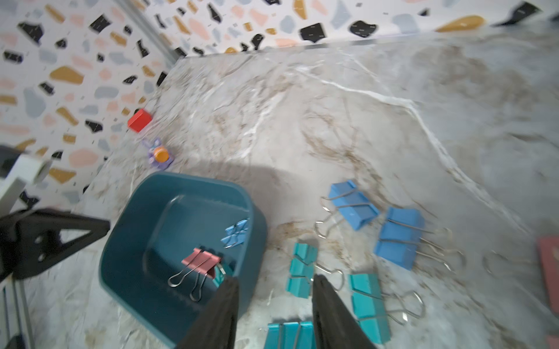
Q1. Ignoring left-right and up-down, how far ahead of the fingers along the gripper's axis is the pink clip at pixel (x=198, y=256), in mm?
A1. Roughly 138 mm

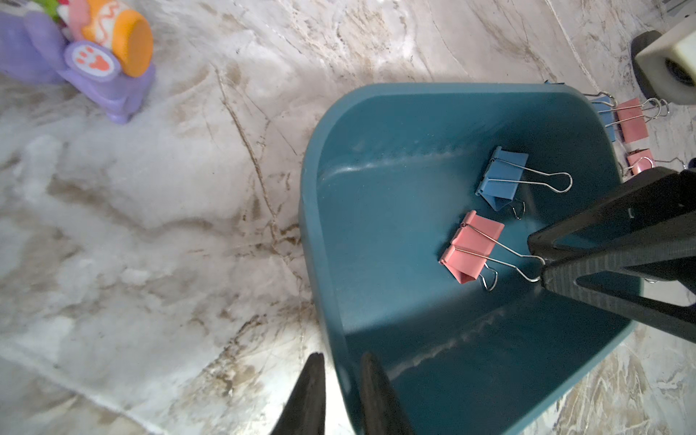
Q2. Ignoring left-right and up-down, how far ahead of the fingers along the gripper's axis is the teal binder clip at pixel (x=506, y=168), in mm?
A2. Roughly 147 mm

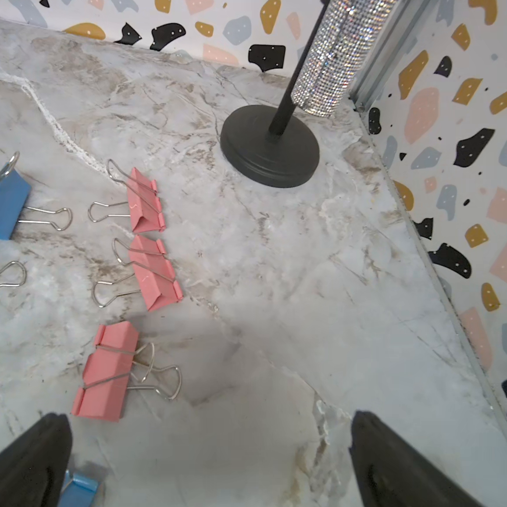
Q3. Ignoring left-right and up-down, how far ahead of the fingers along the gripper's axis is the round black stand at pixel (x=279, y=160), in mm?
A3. Roughly 247 mm

